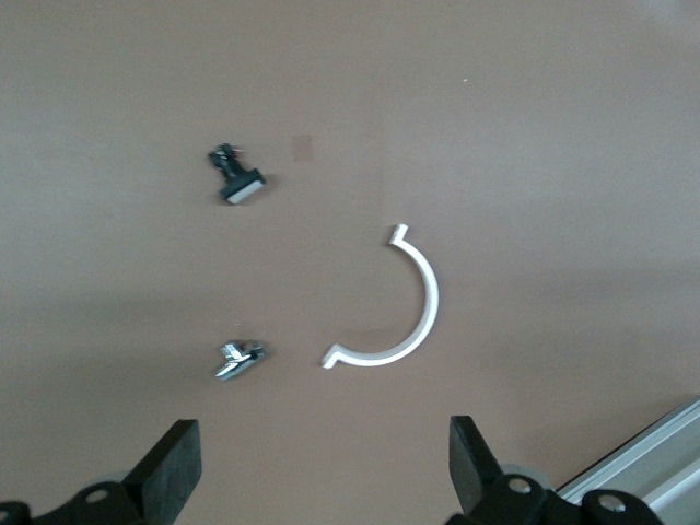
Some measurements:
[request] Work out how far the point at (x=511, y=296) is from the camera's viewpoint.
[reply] ~55 cm
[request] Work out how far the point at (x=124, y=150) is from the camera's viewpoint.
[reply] ~48 cm
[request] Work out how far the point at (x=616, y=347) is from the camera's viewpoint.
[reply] ~57 cm
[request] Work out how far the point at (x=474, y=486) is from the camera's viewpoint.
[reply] ~12 cm
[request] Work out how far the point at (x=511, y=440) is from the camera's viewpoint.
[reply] ~57 cm
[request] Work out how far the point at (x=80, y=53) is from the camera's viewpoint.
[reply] ~47 cm
